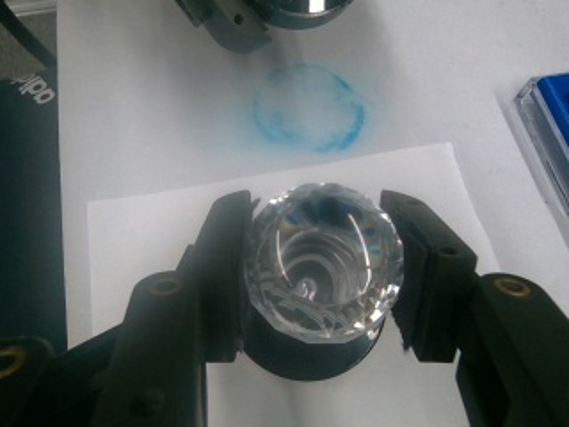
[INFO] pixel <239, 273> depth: 8 centimetres.
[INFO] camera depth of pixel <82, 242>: 15 centimetres.
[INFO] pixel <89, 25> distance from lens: 18 centimetres.
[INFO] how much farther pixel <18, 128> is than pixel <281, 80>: 4 centimetres.
